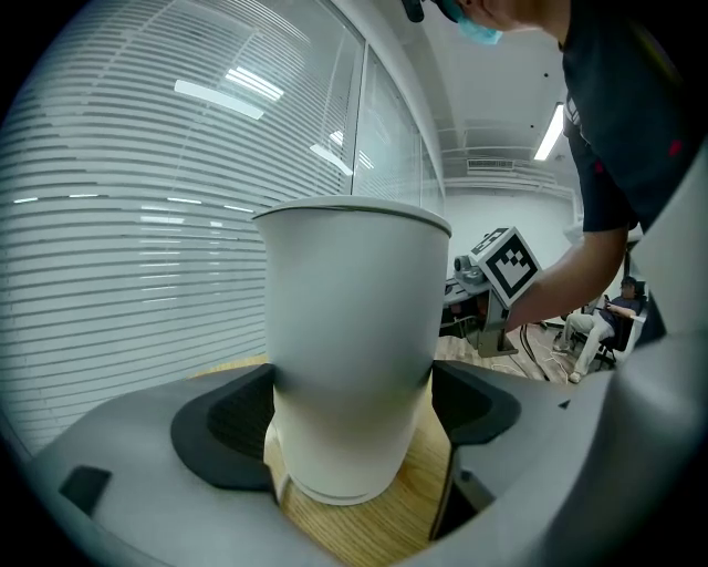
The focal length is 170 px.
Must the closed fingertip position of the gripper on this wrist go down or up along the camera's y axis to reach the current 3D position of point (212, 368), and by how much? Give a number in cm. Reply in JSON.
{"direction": "down", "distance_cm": 14.6}

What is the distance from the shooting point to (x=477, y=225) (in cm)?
296.4

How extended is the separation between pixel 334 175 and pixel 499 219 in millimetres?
3883

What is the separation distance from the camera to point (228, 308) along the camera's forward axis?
1.090ft

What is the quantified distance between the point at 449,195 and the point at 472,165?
0.910 m

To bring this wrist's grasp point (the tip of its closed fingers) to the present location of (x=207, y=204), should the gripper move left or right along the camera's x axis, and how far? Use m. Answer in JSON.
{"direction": "left", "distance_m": 0.312}

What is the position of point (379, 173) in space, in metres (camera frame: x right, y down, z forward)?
(0.131, -0.585, 0.787)

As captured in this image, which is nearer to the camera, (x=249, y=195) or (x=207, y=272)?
(x=207, y=272)

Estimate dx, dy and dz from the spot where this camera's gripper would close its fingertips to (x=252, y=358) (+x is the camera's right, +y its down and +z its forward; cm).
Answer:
(-24.7, 12.2, 22.6)

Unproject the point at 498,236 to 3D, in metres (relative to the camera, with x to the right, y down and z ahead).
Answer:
(0.196, -0.064, 0.183)

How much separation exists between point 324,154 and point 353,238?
611 millimetres

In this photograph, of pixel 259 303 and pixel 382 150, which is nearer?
pixel 259 303

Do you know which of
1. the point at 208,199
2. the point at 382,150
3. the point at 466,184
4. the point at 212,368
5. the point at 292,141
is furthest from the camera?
the point at 466,184

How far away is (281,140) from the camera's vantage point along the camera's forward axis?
1.167 feet

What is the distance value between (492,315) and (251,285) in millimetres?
477

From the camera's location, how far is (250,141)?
0.958 ft

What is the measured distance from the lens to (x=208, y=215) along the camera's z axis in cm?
26.4

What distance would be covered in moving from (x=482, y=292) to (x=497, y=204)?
415.3 centimetres

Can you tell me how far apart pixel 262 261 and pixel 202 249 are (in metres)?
0.144

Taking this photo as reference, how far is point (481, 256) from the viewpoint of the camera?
18.1cm

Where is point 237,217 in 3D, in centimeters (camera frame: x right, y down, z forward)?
(-26.6, -14.9, 31.7)

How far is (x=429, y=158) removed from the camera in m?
1.763

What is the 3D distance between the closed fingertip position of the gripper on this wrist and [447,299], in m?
0.157

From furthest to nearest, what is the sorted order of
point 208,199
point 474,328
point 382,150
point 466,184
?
point 466,184
point 382,150
point 208,199
point 474,328

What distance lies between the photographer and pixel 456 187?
10.206ft

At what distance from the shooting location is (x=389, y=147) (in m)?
0.853

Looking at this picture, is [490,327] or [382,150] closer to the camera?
[490,327]
